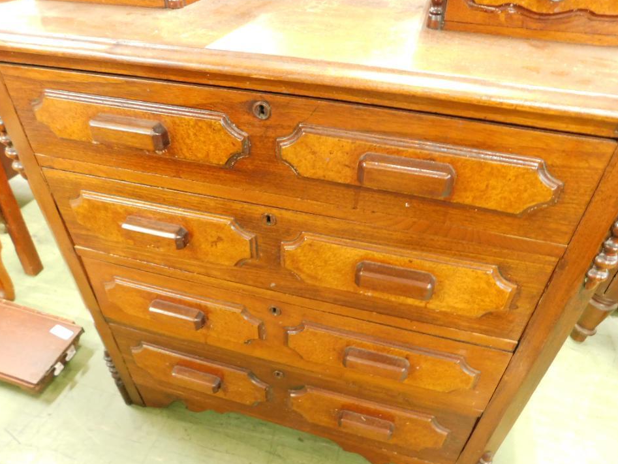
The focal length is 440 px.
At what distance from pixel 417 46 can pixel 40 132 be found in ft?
2.21

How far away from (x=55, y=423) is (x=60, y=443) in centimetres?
8

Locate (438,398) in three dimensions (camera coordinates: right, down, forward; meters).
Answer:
(0.28, 0.35, 0.94)

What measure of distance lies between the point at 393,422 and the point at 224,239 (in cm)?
58

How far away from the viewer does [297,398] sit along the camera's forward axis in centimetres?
108

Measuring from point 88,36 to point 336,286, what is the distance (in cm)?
57

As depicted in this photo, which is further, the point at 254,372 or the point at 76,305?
the point at 76,305

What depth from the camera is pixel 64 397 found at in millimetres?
1428

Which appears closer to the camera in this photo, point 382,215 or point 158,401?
point 382,215

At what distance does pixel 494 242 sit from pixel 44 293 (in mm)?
1724

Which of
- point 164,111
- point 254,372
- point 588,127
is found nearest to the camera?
point 588,127

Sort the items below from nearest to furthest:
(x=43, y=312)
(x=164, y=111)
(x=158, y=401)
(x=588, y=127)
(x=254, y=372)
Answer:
(x=588, y=127)
(x=164, y=111)
(x=254, y=372)
(x=158, y=401)
(x=43, y=312)

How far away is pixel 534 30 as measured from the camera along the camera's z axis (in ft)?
2.24

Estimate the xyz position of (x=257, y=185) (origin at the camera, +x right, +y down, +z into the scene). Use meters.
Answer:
(-0.09, -0.08, 0.74)

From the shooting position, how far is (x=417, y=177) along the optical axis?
621 millimetres

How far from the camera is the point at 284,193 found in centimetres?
74

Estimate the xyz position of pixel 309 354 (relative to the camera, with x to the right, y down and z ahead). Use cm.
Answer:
(0, 27, 96)

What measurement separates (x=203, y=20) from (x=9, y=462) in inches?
51.6

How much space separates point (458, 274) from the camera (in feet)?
2.37

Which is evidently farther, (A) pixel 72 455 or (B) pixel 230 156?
(A) pixel 72 455

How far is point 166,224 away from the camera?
0.85 meters

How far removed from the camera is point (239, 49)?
64cm

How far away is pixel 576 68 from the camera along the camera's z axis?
23.3 inches
